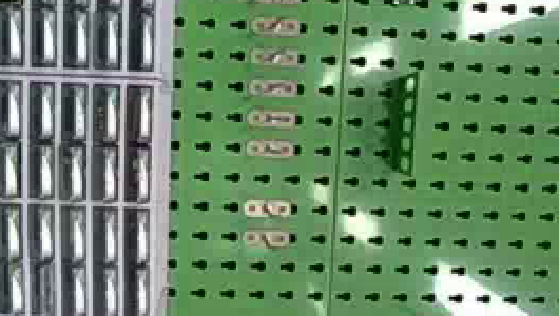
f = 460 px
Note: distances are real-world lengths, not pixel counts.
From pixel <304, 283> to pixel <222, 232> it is 0.165 metres.
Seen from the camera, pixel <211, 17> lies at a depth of 0.729 metres.
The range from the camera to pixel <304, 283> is 0.780 metres.
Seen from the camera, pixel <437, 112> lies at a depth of 0.785 metres.
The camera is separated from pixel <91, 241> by 0.582 metres.
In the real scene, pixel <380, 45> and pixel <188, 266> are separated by 0.486 metres, point to point.
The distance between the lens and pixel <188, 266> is 0.755 metres.
